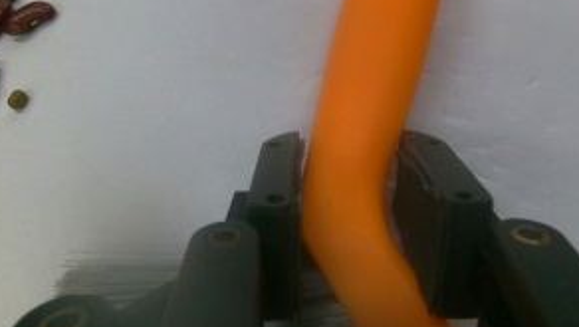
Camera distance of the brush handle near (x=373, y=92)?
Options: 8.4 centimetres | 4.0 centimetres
8.4 centimetres

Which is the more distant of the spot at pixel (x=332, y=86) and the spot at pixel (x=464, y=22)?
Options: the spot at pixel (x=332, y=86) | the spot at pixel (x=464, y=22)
the spot at pixel (x=464, y=22)

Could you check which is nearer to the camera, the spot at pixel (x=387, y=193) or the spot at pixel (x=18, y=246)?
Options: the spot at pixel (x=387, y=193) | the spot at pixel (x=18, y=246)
the spot at pixel (x=387, y=193)

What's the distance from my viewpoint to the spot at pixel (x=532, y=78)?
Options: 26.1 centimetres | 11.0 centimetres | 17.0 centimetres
11.0 centimetres

